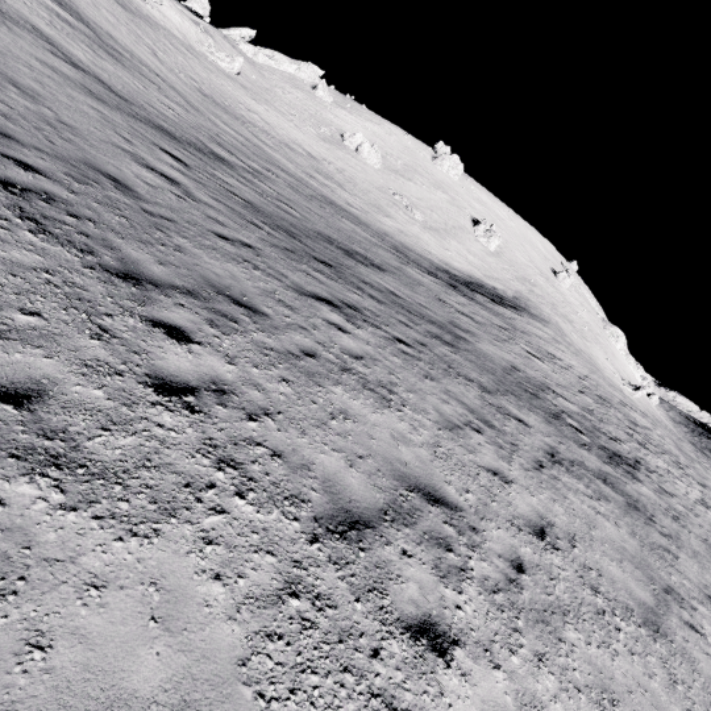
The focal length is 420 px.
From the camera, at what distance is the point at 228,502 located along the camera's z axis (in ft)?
11.7

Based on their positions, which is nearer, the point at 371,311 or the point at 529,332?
the point at 371,311

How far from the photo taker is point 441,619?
407 centimetres

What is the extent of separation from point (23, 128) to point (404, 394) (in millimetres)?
8612

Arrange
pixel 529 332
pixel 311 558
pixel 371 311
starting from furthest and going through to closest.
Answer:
1. pixel 529 332
2. pixel 371 311
3. pixel 311 558

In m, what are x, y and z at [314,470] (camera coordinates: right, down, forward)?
(-0.45, 1.22, 4.56)

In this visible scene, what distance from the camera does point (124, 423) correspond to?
3.56m

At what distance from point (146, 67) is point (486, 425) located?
30.9 m

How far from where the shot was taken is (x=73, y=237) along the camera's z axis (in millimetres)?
5364

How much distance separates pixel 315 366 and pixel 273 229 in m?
7.62

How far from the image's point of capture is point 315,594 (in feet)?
11.2

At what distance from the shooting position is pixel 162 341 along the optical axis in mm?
4739

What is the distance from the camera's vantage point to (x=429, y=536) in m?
4.94

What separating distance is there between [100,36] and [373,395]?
29.4 m

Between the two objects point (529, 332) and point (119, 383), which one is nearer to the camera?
point (119, 383)

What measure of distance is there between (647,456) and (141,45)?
143 feet

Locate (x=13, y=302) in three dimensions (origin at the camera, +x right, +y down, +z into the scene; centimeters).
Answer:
(-320, -51, 386)

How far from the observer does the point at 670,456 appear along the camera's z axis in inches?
916

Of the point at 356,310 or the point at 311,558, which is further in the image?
the point at 356,310

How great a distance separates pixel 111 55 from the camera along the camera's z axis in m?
21.2

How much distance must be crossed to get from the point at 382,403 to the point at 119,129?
36.8 ft

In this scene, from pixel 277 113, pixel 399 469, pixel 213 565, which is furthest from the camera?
pixel 277 113

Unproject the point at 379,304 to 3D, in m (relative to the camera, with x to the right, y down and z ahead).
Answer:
(0.72, -1.55, 12.61)
